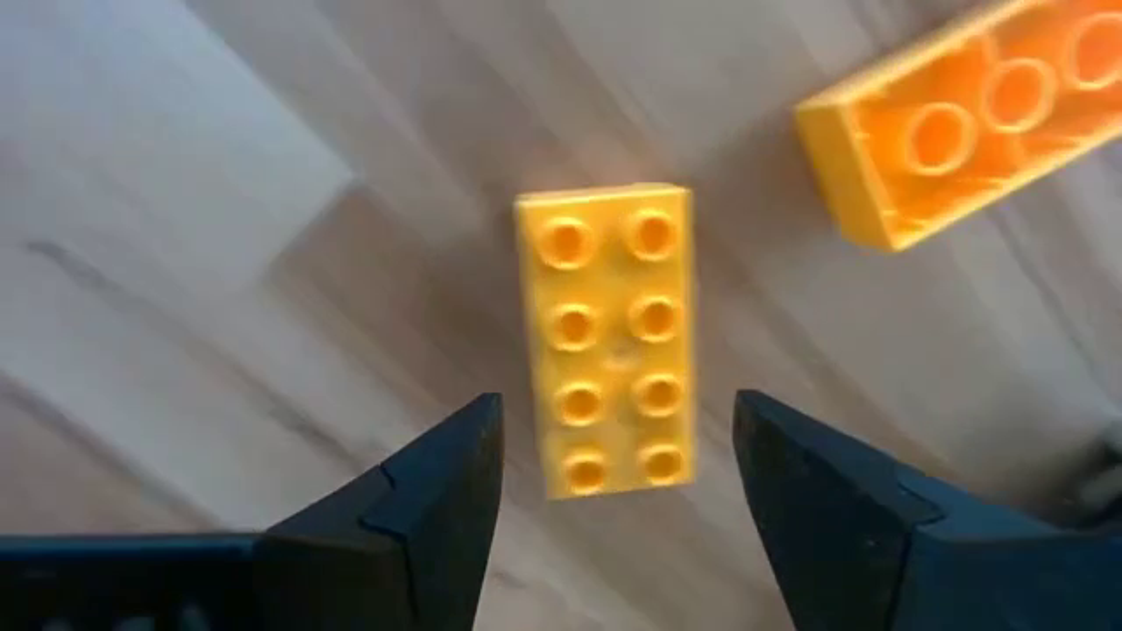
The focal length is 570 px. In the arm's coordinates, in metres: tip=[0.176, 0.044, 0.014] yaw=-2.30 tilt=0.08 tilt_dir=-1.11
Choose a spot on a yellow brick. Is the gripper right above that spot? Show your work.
Yellow brick: at (610, 339)
Where the gripper would land: (625, 408)
Offset right in the image ≈ -0.003 m
Offset up in the image ≈ 0.014 m
Image right, in the arm's axes = (cos(yaw), sin(yaw)) = (cos(-2.30), sin(-2.30)) = (-0.666, -0.746)
Image up, in the arm's axes = (-sin(yaw), cos(yaw)) = (0.746, -0.666)
Move = offset right × image right + offset up × image up = -0.003 × (-0.666, -0.746) + 0.014 × (0.746, -0.666) = (0.012, -0.007) m
Goal = tip + move = (0.176, 0.044) + (0.012, -0.007) = (0.188, 0.037) m
Length of the move = √(0.012² + (-0.007)²) = 0.014 m
Lined up (within 0.02 m)? 0.014 < 0.02, so yes
